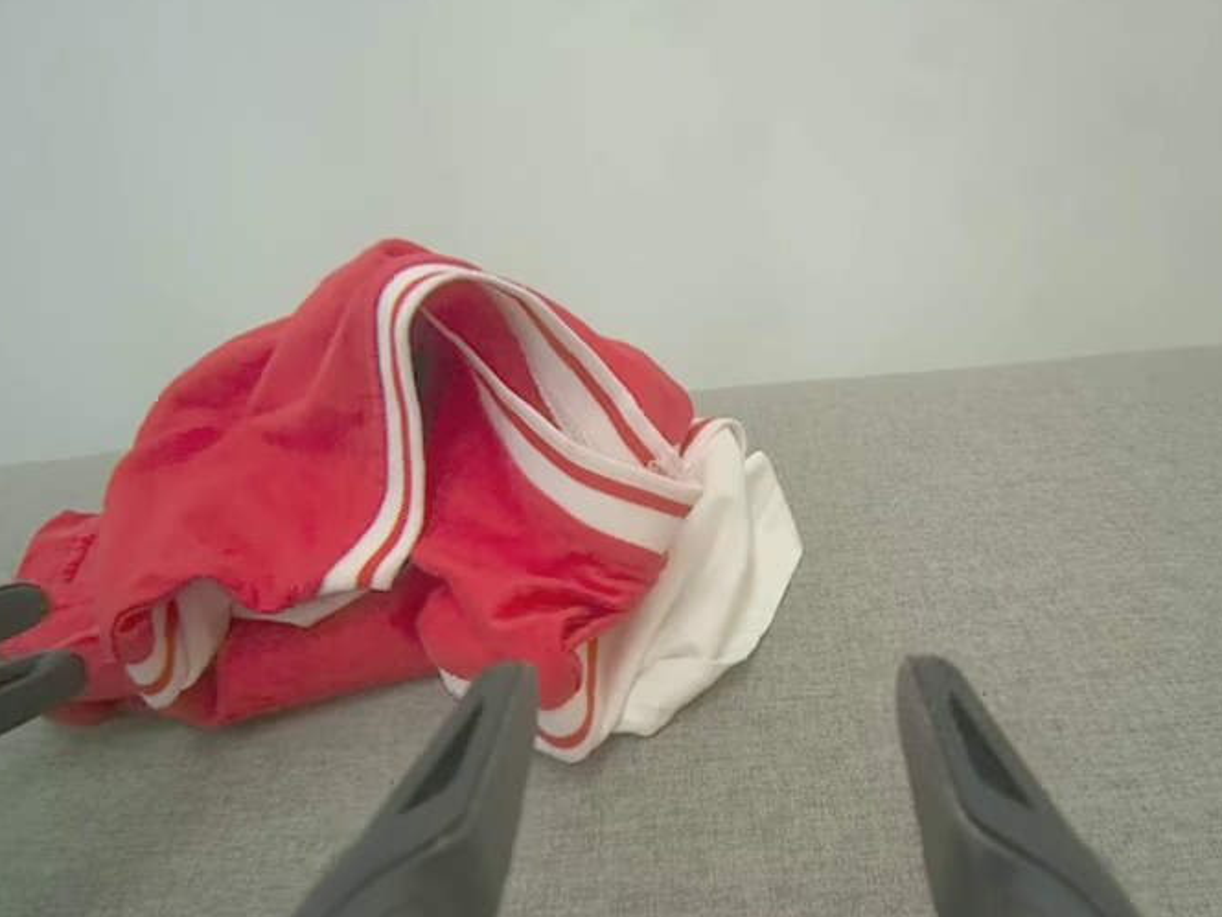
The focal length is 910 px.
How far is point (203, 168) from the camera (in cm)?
56.6
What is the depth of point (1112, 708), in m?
0.220
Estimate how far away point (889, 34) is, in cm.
52.5
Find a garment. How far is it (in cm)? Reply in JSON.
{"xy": [398, 485], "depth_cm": 22.1}
